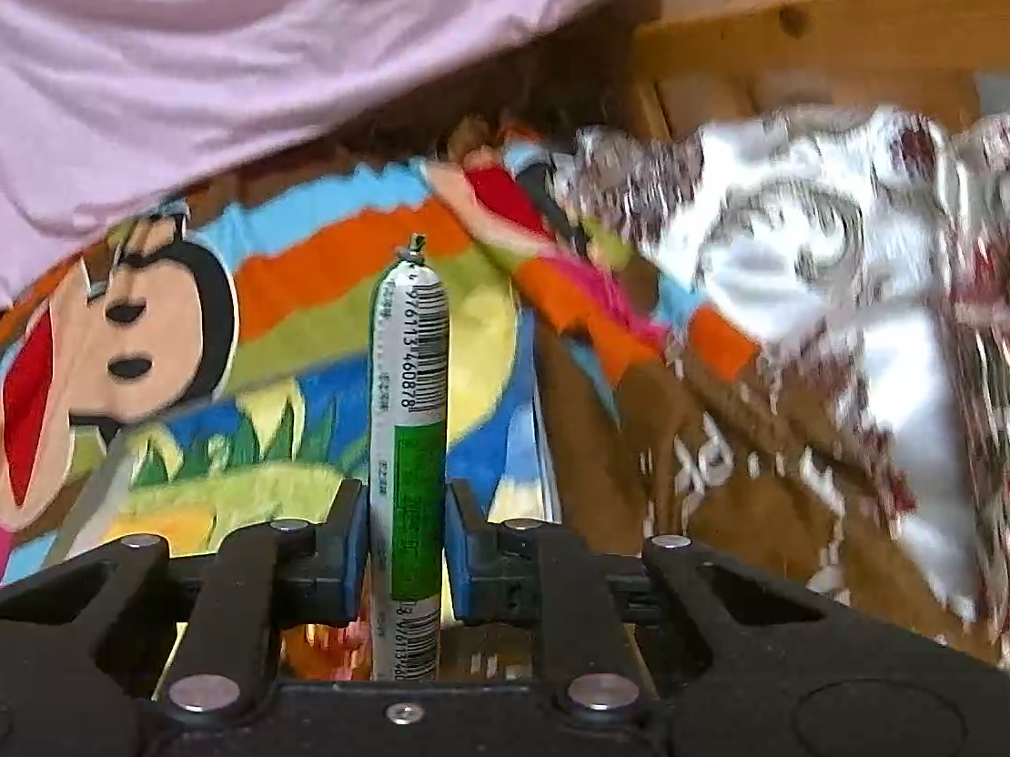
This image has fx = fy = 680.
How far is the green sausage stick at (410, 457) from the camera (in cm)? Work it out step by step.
Real size: about 1.4 cm
Edge pixels: (369, 457), (445, 458)
Size in the image = sqrt((445 - 369)^2 + (458 - 457)^2) = 76 px
Distance from the camera = focal length * real size / size in the image = 680 * 1.4 / 76 = 12.5 cm
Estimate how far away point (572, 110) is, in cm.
80.8
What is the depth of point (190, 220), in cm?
70.4
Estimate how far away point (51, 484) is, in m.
0.525
